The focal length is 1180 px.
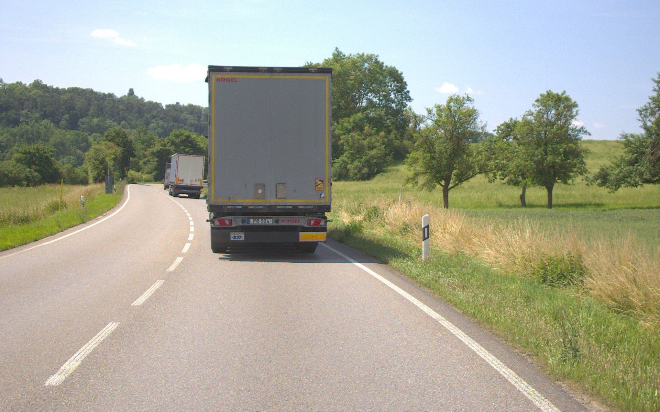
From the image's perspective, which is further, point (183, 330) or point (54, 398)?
point (183, 330)

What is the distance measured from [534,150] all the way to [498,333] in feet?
158

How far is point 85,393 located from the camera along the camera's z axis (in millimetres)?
8694

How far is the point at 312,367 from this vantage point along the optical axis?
10.0 metres

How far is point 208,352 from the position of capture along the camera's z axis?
11.1 meters

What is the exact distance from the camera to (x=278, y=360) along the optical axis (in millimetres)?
10310

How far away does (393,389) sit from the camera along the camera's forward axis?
8.97 meters

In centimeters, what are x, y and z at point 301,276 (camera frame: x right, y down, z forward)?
(-45, 125, 1993)

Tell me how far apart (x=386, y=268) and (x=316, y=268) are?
1309 millimetres

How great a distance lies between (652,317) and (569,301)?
7.34 feet

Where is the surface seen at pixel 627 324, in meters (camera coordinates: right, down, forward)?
(3.21, 1.31, 12.60)

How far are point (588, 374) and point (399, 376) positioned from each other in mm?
1544

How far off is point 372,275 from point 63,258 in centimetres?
725

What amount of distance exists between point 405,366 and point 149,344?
278 cm

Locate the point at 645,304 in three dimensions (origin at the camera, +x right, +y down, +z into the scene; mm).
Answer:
(3653, 1169, 13551)

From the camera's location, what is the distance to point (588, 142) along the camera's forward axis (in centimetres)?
5924

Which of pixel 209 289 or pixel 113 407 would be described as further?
pixel 209 289

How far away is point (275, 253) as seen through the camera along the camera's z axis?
85.8 ft

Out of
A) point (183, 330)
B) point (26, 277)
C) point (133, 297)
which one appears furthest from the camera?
point (26, 277)

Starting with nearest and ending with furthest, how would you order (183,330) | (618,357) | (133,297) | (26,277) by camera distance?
(618,357) < (183,330) < (133,297) < (26,277)

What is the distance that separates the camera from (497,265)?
2104cm

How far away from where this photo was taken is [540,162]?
194 ft

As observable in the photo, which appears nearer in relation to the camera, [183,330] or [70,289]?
[183,330]
